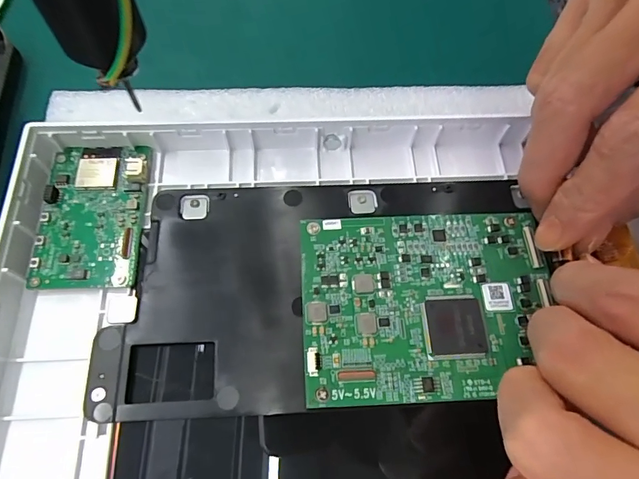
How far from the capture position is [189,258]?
160mm

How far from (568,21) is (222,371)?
18.3 cm

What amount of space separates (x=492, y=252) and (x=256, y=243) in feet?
0.304

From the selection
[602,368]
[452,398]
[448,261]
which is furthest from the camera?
[448,261]

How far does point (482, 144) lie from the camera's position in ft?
0.628

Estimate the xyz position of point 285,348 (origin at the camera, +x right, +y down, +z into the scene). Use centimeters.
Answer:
(-1.2, 4.0, 14.8)

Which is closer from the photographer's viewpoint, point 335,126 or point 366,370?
point 366,370

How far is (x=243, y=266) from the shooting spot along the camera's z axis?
16.1cm

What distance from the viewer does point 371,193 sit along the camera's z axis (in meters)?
0.177

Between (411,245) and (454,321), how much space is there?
33mm

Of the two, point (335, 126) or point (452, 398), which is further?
point (335, 126)

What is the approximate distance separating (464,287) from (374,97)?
0.106 metres

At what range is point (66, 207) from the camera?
16.8 centimetres

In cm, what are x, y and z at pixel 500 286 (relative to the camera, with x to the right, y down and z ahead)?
(6.8, 1.8, 15.5)

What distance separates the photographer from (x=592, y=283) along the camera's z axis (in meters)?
0.122

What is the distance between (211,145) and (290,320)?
89 millimetres

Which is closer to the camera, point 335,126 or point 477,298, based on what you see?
point 477,298

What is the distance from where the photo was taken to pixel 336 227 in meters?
0.163

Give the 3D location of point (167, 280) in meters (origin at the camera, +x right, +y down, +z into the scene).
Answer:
(-0.058, 0.016, 0.156)

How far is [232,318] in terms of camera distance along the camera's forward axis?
15.2 centimetres

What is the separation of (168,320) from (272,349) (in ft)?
0.130

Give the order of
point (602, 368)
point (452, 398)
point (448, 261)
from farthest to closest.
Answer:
point (448, 261), point (452, 398), point (602, 368)

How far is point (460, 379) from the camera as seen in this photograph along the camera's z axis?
5.56 inches
